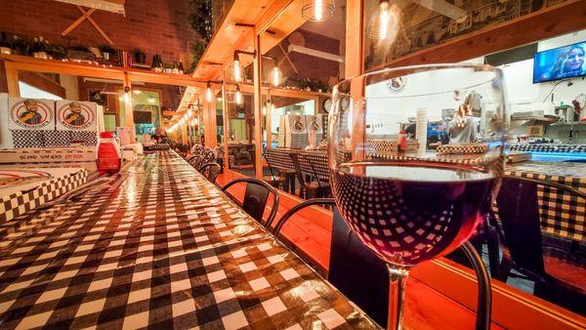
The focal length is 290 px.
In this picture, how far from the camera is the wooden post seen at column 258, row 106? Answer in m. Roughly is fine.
4.4
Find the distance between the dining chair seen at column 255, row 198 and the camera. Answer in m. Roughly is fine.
1.9
